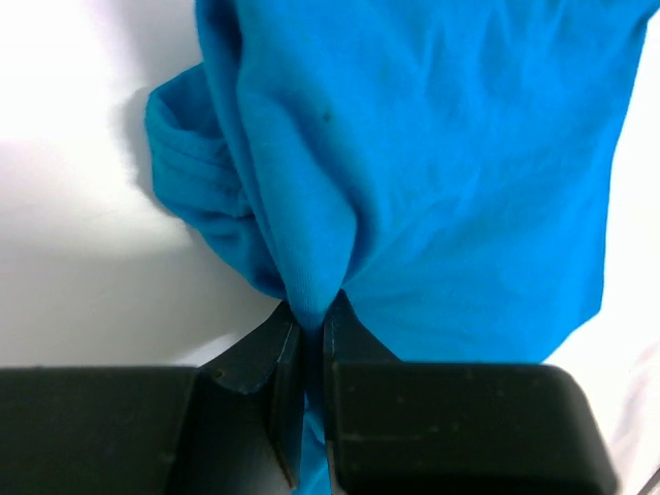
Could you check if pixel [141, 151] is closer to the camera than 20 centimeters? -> yes
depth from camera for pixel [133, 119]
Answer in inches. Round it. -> 4
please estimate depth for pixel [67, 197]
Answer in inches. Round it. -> 4
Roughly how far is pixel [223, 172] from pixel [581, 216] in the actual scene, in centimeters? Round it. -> 23
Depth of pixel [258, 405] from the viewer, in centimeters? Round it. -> 6
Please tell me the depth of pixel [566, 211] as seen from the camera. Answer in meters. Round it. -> 0.23
